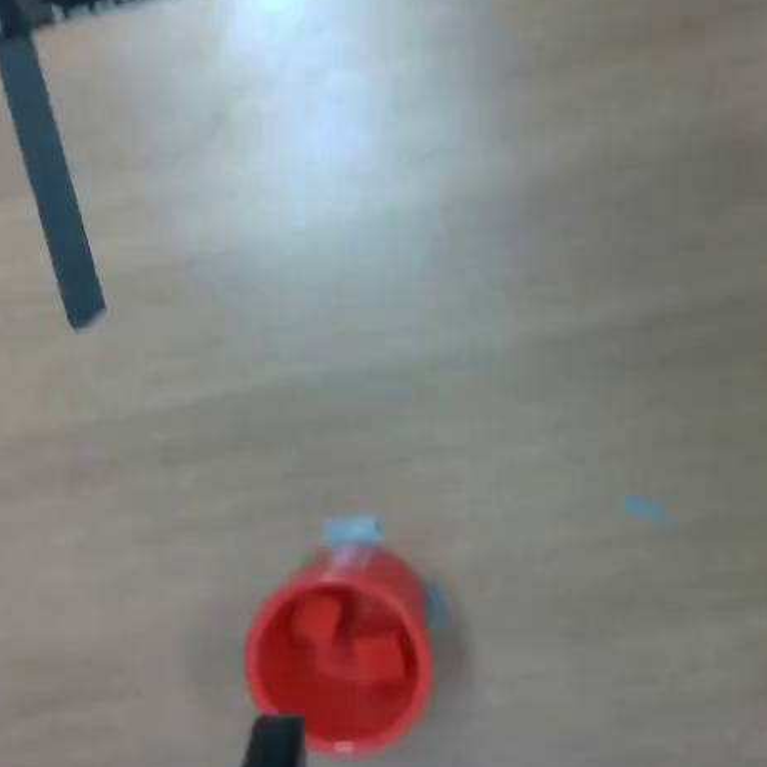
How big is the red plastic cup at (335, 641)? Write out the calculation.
Actual span ~ 10.5 cm
Endpoints: (326, 550), (347, 754)
Span in the image = sqrt((347 - 326)**2 + (754 - 550)**2) = 205 px
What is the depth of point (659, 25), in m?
0.51
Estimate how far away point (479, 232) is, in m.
0.54
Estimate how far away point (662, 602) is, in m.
0.56
